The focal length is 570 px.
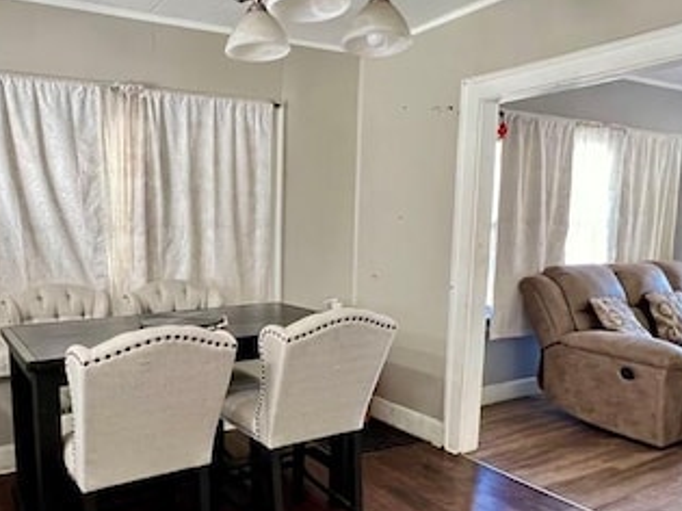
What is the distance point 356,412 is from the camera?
2.35m

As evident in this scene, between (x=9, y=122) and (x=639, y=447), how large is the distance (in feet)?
13.5

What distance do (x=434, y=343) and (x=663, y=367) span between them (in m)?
1.30

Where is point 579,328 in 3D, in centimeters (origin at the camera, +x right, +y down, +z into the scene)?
(156, 53, 435)

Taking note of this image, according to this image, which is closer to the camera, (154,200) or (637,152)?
(154,200)

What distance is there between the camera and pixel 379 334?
224 centimetres

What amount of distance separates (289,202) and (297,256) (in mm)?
374

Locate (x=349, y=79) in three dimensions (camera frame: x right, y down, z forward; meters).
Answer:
(0.00, -1.16, 3.97)

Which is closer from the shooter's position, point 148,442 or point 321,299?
point 148,442

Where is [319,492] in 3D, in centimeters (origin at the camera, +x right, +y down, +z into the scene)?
(-13, 121, 283)

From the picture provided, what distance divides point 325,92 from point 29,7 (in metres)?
1.89

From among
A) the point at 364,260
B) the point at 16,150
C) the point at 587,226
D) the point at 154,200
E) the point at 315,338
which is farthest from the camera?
the point at 587,226

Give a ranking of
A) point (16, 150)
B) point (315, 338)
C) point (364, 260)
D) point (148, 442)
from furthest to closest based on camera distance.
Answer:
1. point (364, 260)
2. point (16, 150)
3. point (315, 338)
4. point (148, 442)

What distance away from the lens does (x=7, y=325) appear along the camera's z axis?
2.41 meters

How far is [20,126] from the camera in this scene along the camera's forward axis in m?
2.72

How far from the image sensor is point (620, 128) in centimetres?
510

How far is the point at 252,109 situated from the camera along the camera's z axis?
3605mm

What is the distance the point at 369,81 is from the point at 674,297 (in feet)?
9.35

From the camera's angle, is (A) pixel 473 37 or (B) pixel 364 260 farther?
(B) pixel 364 260

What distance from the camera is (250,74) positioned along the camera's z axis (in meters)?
3.63

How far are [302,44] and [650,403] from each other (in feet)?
10.0

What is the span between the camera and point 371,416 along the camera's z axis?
3.99m

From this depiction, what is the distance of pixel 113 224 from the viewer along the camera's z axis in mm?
3068
